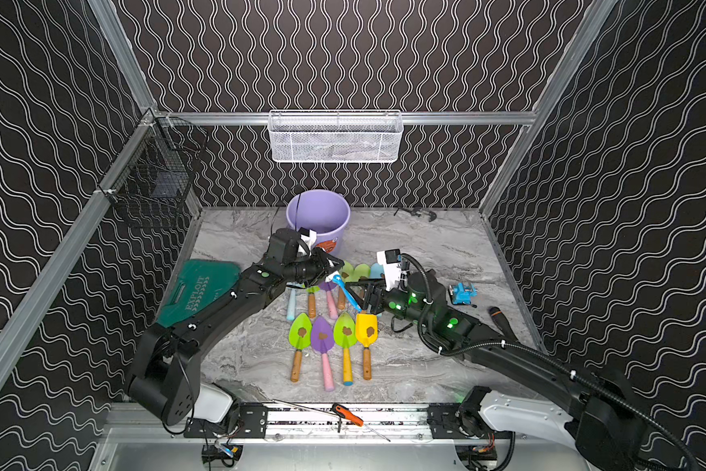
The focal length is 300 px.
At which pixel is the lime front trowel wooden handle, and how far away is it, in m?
(300, 331), 0.905 m
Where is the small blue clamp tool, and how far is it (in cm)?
(463, 292), 92.8 cm
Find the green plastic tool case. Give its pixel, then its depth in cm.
(198, 277), 96.9 cm
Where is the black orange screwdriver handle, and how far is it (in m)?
(497, 318), 0.909 m
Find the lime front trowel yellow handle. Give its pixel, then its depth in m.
(344, 330), 0.907 m
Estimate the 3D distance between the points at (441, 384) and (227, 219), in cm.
93.0
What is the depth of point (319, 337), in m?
0.896
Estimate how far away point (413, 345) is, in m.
0.890
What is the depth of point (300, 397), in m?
0.802
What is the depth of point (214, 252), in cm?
109.5
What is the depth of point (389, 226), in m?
1.174
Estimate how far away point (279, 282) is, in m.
0.631
